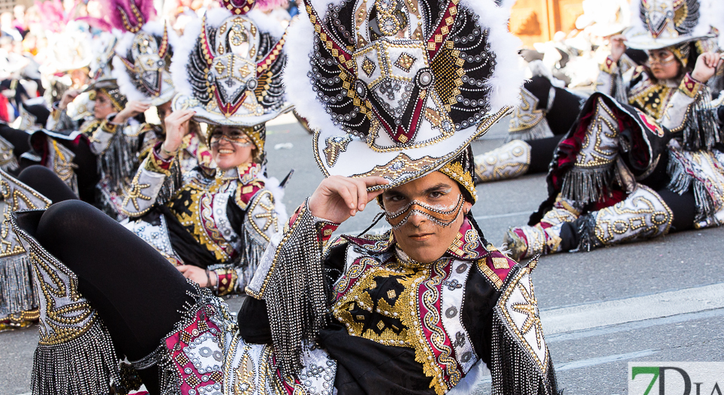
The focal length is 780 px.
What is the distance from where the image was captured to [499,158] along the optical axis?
7814mm

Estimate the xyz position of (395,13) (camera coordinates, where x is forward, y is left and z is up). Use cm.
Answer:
(243, -10, 57)

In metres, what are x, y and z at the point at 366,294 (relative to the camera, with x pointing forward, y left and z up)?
(2.55, -0.01, -0.32)

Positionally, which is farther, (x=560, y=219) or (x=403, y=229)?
(x=560, y=219)

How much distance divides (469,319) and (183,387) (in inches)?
35.7

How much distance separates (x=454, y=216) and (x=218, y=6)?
2962 millimetres

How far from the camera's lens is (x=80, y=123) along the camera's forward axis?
7.75 m

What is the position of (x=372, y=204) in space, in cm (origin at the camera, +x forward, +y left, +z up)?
(746, -10, -7)

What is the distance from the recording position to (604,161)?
5243 mm

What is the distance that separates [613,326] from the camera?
12.5ft

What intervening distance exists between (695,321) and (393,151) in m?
2.14

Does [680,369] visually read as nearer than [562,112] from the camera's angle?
Yes

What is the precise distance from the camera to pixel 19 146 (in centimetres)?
729

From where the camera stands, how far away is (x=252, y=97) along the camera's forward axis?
4656 mm

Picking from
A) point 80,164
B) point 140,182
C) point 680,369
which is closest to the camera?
point 680,369

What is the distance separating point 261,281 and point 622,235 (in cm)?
346

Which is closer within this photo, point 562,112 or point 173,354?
point 173,354

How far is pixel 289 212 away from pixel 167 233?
2.47 meters

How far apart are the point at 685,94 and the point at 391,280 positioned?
12.5 feet

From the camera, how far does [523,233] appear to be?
5072 millimetres

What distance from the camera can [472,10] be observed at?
247cm

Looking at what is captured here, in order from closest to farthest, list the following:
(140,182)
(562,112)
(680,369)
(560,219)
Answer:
(680,369)
(140,182)
(560,219)
(562,112)

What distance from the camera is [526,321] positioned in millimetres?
2300
